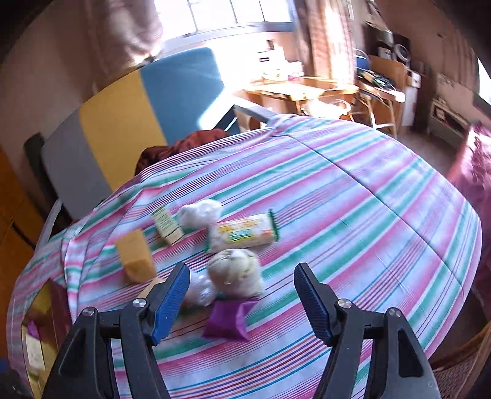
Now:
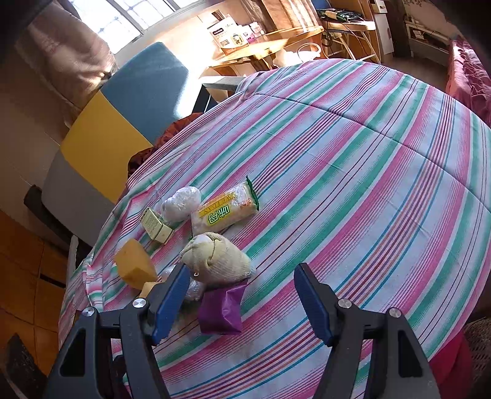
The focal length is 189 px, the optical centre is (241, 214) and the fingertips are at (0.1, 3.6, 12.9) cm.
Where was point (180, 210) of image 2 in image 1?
[200, 219]
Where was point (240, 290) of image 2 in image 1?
[250, 305]
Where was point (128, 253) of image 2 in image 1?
[135, 242]
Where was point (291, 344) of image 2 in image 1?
[285, 359]
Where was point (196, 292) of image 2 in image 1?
[206, 299]
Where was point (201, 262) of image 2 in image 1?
[235, 273]
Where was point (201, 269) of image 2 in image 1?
[233, 279]
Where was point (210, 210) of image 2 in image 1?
[232, 228]
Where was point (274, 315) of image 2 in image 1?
[274, 332]
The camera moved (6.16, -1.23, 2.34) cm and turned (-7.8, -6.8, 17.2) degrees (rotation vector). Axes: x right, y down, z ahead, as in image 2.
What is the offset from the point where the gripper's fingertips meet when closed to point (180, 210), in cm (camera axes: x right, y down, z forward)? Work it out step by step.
Match in image 1: (200, 219)
Lens distortion: small
Without the rotation = (200, 219) rotated by (7.8, 6.8, -17.2) degrees = (222, 202)
Shift in x = 222 - 180 = 42 px
Pixels from centre = 222 - 241 = -19 px
Depth = (focal length × move right - pixels from centre × move ahead) / shift = (189 × 6.16 - (-19) × 2.34) / 42 = (1164.24 - (-44.46)) / 42 = 1208.7 / 42 = 28.8 cm
Right of the camera ≈ -9.7 cm
Down from the camera ≈ -0.6 cm
Offset = (right, down, depth) - fingertips = (-9.7, -0.6, 28.8) - (0.1, 3.6, 12.9) = (-9.8, -4.2, 15.9) cm
Is that point where the fingertips would close? no
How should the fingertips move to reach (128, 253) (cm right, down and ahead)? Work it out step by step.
Match in image 1: (135, 242)
Lens distortion: too large to triangulate
Depth by eye ≈ 26.1 cm
Right of the camera ≈ -18.2 cm
Down from the camera ≈ 6.3 cm
Offset = (right, down, depth) - fingertips = (-18.2, 6.3, 26.1) - (0.1, 3.6, 12.9) = (-18.3, 2.7, 13.2) cm
Is that point where the fingertips would close? no
